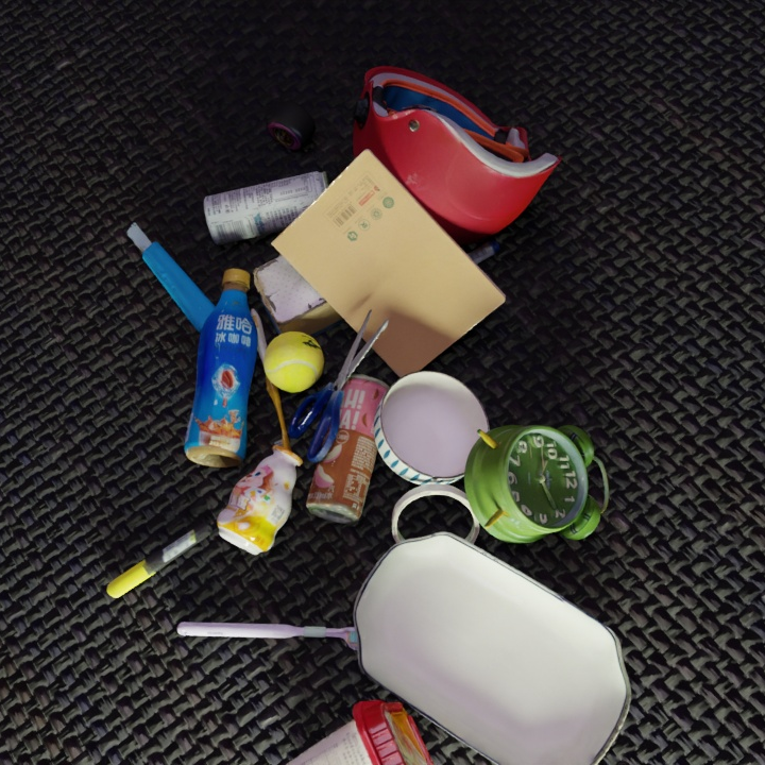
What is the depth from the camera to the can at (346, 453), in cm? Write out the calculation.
Edges: (372, 377), (330, 521)
Real size parallel to the image plane ~ 15.5 cm
Size in the image = sqrt((372 - 330)**2 + (521 - 377)**2) = 150 px
Focal length ~ 970 px
Distance = focal length * real size / size in the image = 970 * 15.5 / 150 = 100.2 cm
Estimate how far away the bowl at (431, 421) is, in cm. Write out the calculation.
Edges: (374, 427), (489, 427)
Real size parallel to the image plane ~ 11.7 cm
Size in the image = 489 - 374 = 115 px
Distance = focal length * real size / size in the image = 970 * 11.7 / 115 = 98.7 cm
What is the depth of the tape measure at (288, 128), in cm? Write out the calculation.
Edges: (276, 111), (309, 144)
Real size parallel to the image plane ~ 5.7 cm
Size in the image = sqrt((309 - 276)**2 + (144 - 111)**2) = 47 px
Distance = focal length * real size / size in the image = 970 * 5.7 / 47 = 117.6 cm
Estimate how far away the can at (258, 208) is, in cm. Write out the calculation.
Edges: (204, 215), (326, 186)
Real size parallel to the image plane ~ 14.6 cm
Size in the image = sqrt((326 - 204)**2 + (215 - 186)**2) = 125 px
Distance = focal length * real size / size in the image = 970 * 14.6 / 125 = 113.3 cm
